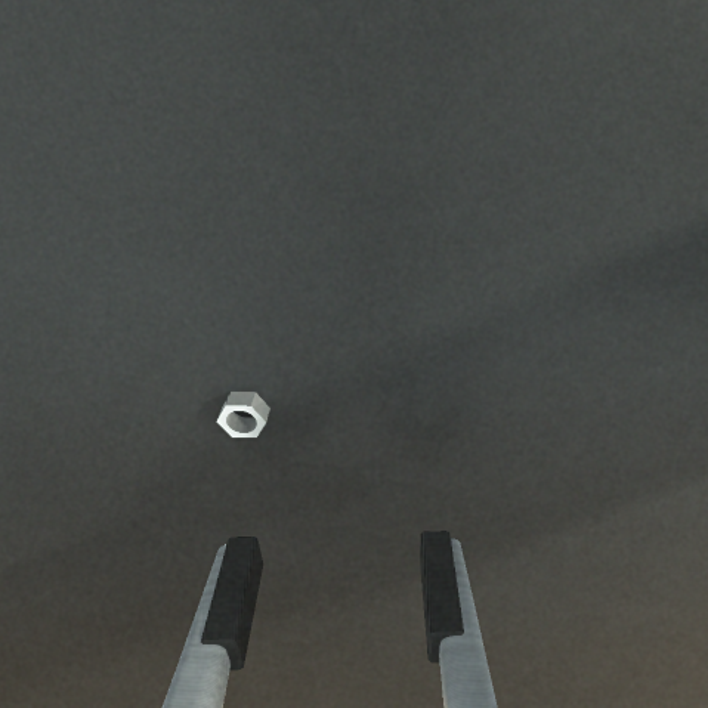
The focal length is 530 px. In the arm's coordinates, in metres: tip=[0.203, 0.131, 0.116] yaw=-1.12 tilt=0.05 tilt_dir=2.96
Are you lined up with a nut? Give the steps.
Nut: pixel (240, 421)
Where the gripper would land: (346, 484)
Error right in the image ~ -0.023 m
Error up in the image ~ 0.023 m
Image right, in the arm's axes = (cos(yaw), sin(yaw)) = (cos(-1.12), sin(-1.12)) = (0.436, -0.900)
Image up, in the arm's axes = (-sin(yaw), cos(yaw)) = (0.900, 0.436)
Move = error right * image right + error up * image up = -0.023 * (0.436, -0.900) + 0.023 * (0.900, 0.436) = (0.011, 0.031) m
Goal = tip + move = (0.203, 0.131) + (0.011, 0.031) = (0.214, 0.162) m
Distance to move = sqrt(0.011**2 + 0.031**2) = 0.033 m
Lined up (within 0.02 m)? 0.033 >= 0.02, so no
